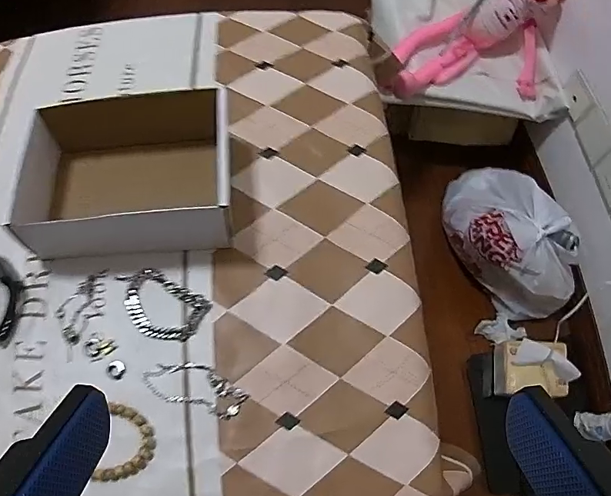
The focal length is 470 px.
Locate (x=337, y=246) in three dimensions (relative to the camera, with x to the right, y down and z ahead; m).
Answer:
(0.027, -0.001, 0.406)

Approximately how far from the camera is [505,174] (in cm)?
85.2

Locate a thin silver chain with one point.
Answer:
(197, 383)

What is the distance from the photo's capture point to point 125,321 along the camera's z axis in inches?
14.38

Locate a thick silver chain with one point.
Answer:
[164,308]

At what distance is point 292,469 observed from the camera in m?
0.327

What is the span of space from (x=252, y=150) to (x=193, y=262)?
0.407ft

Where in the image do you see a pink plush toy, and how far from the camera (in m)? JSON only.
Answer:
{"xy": [482, 28], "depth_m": 0.831}

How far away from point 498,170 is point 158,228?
729 mm

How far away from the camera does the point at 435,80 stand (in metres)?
0.825

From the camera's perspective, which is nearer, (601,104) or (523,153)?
(601,104)

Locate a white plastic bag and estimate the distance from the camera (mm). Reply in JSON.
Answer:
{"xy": [512, 243], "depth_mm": 715}

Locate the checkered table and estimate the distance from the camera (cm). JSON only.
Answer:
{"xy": [320, 224], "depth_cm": 41.4}

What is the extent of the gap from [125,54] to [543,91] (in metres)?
0.755

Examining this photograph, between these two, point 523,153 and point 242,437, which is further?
point 523,153

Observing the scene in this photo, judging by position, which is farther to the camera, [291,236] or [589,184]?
[589,184]

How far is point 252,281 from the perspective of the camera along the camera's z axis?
1.272 ft

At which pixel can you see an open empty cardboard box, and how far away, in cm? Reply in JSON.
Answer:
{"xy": [135, 178], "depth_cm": 41.9}

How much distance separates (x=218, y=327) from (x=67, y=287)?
139 mm

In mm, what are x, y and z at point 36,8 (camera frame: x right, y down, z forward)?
(-842, -754, 1176)

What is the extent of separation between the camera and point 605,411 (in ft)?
2.378

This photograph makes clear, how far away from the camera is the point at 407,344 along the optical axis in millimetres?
372

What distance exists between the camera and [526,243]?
2.357 ft
